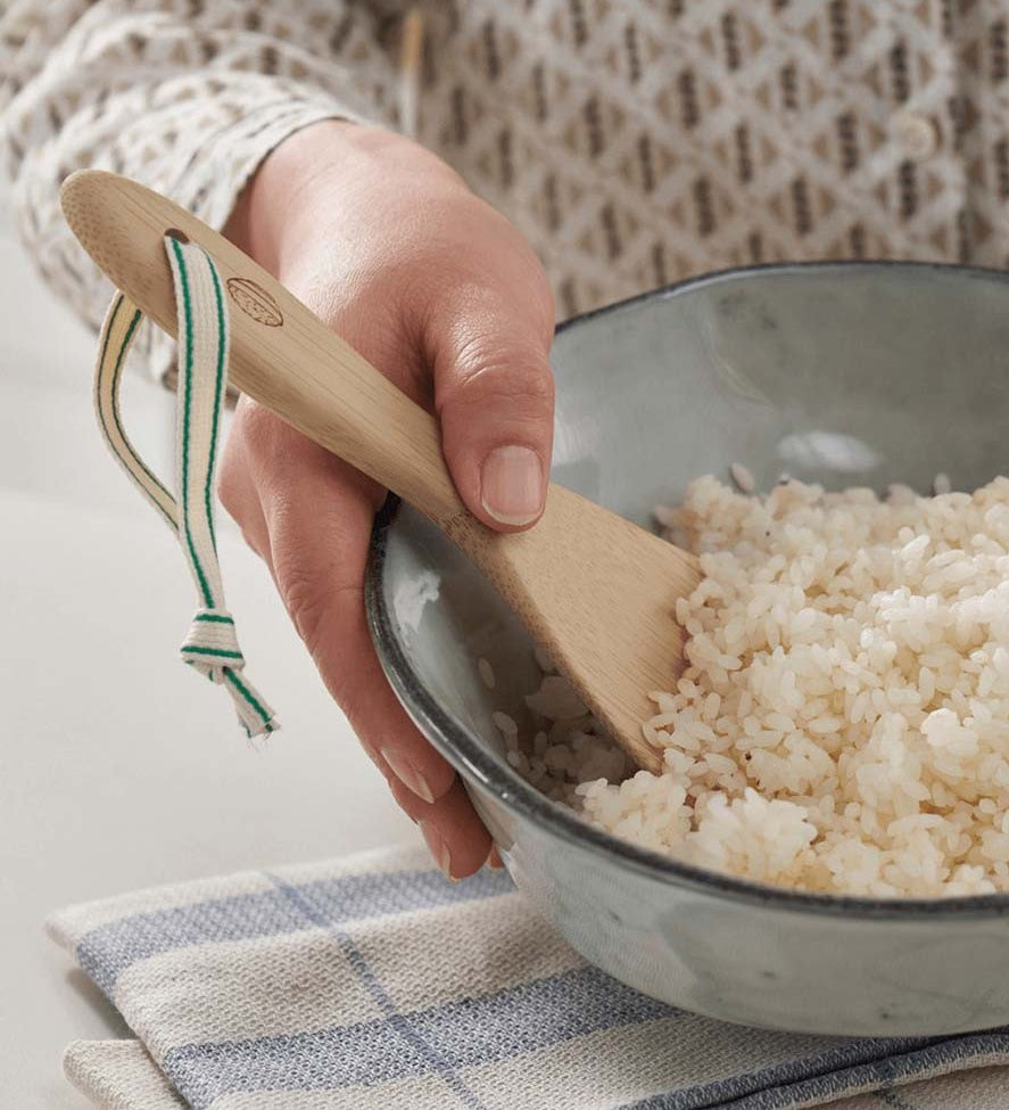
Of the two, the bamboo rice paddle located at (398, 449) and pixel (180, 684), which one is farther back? pixel (180, 684)
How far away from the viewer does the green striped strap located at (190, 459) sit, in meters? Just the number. 0.468
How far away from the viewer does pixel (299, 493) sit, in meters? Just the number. 0.524
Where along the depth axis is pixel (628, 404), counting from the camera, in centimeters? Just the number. 61.9
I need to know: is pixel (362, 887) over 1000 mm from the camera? No
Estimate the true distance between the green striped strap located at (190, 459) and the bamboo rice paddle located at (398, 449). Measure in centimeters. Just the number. 5.7
